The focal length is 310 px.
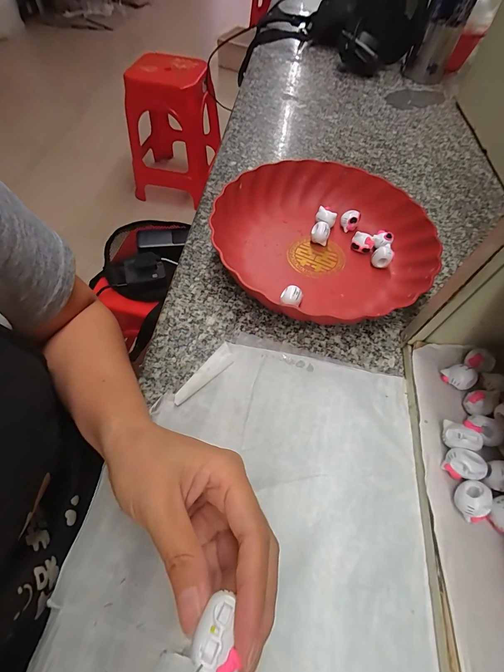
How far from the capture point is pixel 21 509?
0.609ft

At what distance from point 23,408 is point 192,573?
0.143 meters

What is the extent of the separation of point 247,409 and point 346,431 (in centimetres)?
8.6

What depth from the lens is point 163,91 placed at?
1.376 meters

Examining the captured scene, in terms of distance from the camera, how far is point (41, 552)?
21.5 centimetres

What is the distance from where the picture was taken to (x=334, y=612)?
0.655 feet

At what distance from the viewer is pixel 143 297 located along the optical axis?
65.7 centimetres

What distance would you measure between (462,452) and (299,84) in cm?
77.4

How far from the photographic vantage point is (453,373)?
261mm

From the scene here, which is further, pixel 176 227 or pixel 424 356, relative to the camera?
pixel 176 227

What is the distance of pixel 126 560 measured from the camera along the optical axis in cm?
20.8

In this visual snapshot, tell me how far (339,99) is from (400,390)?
63.7 cm

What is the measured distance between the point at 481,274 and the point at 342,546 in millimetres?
213

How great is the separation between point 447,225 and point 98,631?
1.771ft

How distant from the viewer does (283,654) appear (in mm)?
188

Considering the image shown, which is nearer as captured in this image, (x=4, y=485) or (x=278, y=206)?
(x=4, y=485)

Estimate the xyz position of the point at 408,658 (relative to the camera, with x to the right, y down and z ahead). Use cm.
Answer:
(9.7, 19.9, 19.0)

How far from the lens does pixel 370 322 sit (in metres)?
0.324

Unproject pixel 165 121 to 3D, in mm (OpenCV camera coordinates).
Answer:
(-515, -1267, 1825)

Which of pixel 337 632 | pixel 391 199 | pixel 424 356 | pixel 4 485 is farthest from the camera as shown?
pixel 391 199

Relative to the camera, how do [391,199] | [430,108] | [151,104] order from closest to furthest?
1. [391,199]
2. [430,108]
3. [151,104]

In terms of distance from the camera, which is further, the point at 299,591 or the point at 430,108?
the point at 430,108

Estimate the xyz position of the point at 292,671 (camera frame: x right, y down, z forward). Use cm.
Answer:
(2.4, 20.0, 18.4)
